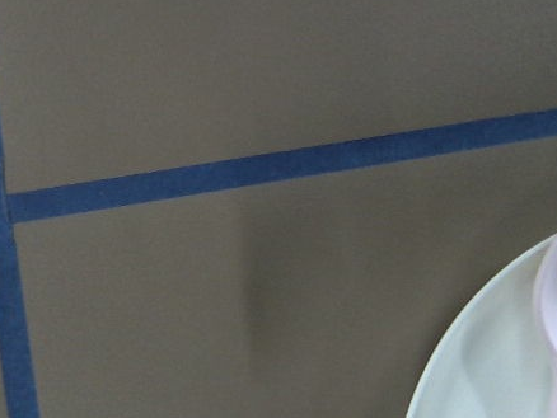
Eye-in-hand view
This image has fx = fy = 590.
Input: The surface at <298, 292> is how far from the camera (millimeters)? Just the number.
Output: 203
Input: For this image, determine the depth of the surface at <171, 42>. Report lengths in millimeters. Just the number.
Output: 202
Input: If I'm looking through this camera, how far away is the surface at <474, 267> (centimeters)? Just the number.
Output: 20.7
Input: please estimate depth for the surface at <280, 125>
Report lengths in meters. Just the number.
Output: 0.204
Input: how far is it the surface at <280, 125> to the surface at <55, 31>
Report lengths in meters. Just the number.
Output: 0.083
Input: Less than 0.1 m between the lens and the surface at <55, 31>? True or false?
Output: False
